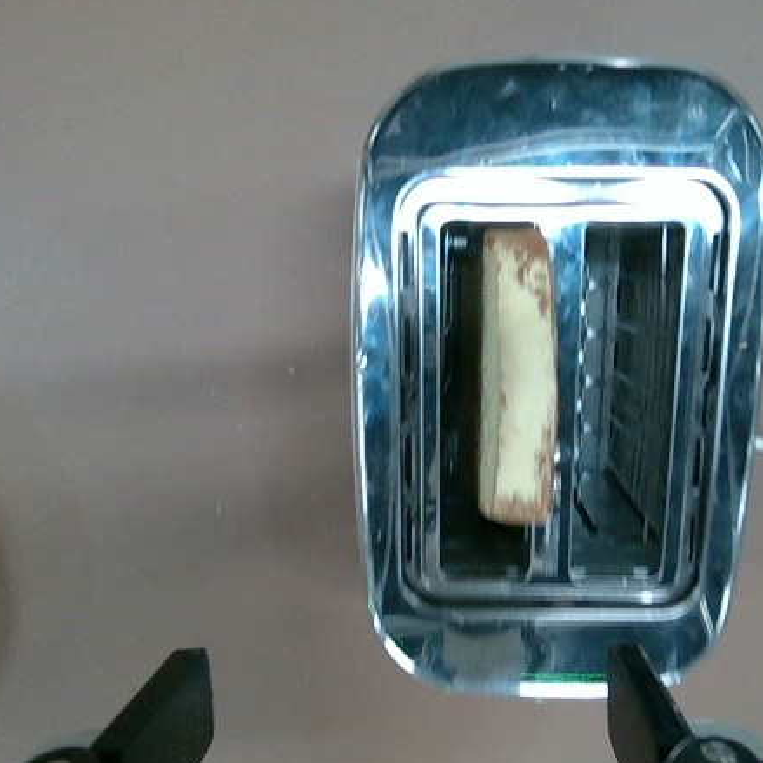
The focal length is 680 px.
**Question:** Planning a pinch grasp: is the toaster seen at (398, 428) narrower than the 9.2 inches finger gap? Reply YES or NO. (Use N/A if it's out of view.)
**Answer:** YES

